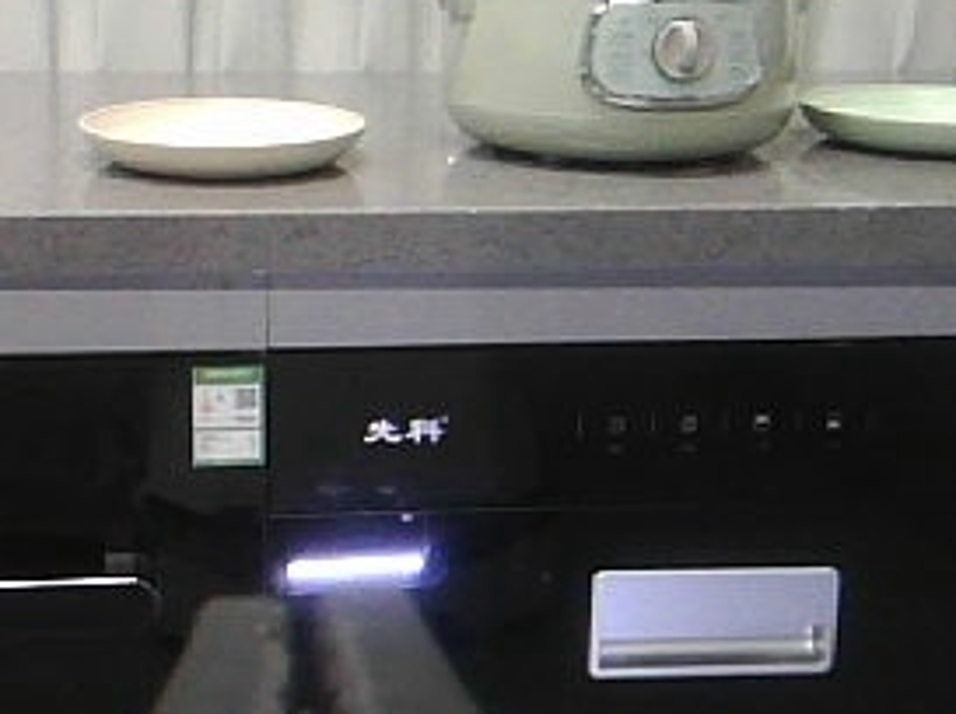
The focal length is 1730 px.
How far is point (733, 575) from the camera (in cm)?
112.5
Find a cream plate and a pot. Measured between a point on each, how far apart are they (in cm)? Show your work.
Cream plate: at (246, 145), depth ≈ 108.1 cm
Pot: at (572, 64), depth ≈ 112.2 cm
Gap across the image ≈ 21.6 cm
Depth gap = 112.2 - 108.1 = 4.1 cm
Total distance = √(gap across the image² + depth gap²) = √(21.6² + 4.1²) = 22.0 cm
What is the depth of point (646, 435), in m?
1.095
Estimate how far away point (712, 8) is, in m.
1.108
